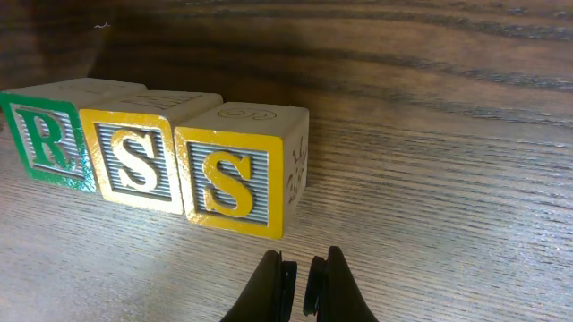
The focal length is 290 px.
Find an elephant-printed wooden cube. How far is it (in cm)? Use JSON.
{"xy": [242, 144], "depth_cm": 7.1}
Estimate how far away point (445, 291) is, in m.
0.107
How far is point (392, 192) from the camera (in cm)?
9.7
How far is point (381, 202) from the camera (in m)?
0.100
